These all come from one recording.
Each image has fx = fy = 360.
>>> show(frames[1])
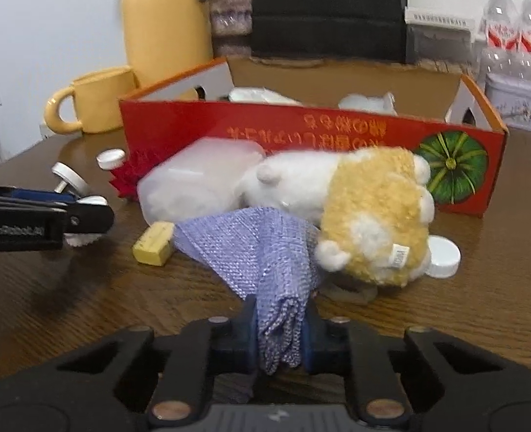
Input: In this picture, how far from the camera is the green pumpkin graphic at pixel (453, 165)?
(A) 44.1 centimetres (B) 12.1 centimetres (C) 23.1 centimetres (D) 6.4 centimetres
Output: C
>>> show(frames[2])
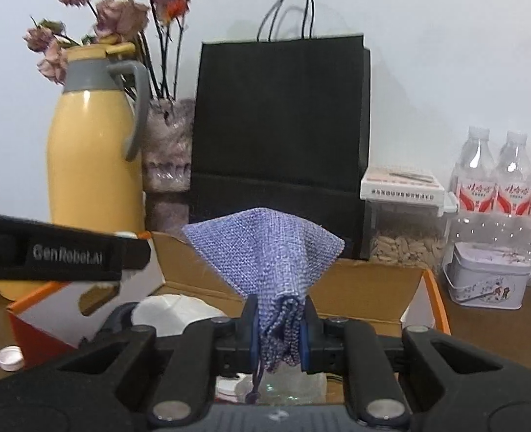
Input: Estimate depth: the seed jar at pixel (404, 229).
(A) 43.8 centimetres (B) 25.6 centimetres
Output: A
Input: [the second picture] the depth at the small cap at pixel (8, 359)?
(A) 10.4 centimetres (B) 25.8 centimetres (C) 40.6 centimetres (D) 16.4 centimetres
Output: B
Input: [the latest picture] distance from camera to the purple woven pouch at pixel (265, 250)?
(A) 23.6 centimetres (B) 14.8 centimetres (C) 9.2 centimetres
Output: B
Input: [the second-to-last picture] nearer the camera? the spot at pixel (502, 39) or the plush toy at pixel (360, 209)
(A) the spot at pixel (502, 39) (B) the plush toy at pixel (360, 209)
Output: B
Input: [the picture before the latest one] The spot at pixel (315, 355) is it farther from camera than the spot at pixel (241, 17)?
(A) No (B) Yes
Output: A
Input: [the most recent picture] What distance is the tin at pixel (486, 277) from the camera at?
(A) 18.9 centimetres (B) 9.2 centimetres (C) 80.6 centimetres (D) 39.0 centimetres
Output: D
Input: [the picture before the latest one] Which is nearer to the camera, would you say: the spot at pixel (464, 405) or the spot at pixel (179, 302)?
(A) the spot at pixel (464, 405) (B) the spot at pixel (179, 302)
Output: A
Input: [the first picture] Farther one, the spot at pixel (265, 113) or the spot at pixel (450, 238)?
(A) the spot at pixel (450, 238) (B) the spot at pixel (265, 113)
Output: B
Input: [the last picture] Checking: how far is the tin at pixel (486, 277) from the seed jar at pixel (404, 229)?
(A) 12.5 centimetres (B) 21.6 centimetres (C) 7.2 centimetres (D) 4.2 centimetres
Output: A
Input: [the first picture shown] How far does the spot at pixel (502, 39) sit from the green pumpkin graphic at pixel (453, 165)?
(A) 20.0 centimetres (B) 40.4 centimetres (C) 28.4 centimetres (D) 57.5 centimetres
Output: B
